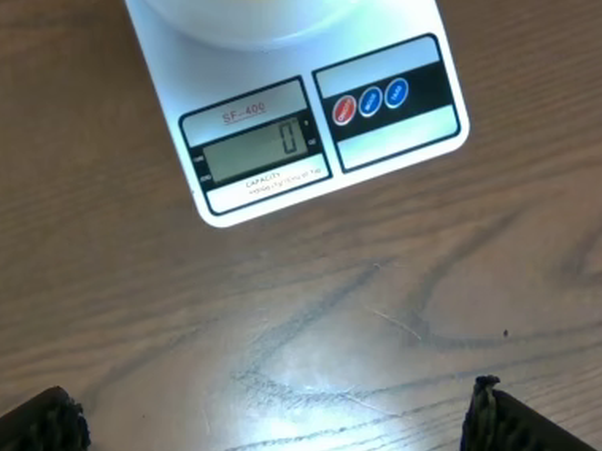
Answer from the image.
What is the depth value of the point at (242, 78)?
26.5 cm

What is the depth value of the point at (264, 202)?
27.4 cm

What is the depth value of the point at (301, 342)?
29.1 cm

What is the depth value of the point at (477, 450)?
9.5 cm

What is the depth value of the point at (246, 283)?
28.9 cm

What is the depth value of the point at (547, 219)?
29.9 cm

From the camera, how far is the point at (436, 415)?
29.6 cm

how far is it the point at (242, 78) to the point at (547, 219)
18.7 cm

